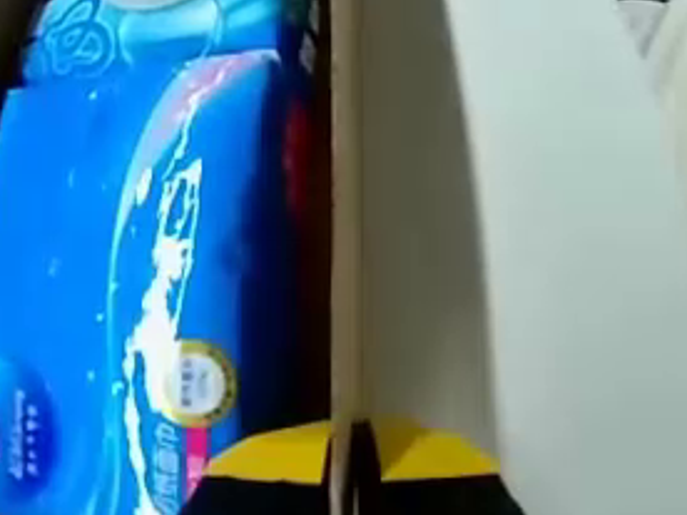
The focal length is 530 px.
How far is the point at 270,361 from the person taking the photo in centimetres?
12.1

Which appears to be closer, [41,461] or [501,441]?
[41,461]

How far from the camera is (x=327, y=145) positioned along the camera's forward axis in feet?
0.515

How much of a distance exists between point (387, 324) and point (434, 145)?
0.065 m

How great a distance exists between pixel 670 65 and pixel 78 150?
249mm

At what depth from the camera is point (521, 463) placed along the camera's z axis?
14.9cm

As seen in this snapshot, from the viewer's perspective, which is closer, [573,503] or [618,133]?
[573,503]

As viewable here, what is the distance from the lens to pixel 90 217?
4.73 inches

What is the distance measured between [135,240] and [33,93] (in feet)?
0.238

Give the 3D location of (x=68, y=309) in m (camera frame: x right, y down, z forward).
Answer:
(-0.066, 0.014, 0.114)

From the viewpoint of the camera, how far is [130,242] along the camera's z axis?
0.383 feet

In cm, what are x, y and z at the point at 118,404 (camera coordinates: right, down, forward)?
(-5.0, 3.4, 10.7)

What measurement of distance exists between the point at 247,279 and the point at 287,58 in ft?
0.212

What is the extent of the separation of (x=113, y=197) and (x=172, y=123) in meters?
0.024

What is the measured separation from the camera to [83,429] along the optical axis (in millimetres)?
106

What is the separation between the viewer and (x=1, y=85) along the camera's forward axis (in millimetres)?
177

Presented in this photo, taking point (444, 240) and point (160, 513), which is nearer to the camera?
point (160, 513)

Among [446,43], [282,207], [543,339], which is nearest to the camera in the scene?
[282,207]

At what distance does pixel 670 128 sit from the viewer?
0.193m

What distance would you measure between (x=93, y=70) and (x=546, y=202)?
0.514 ft

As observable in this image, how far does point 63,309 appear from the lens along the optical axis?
114 millimetres

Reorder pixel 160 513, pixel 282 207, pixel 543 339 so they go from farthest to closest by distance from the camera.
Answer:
pixel 543 339
pixel 282 207
pixel 160 513

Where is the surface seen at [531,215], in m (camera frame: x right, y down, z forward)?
(0.064, -0.013, 0.170)
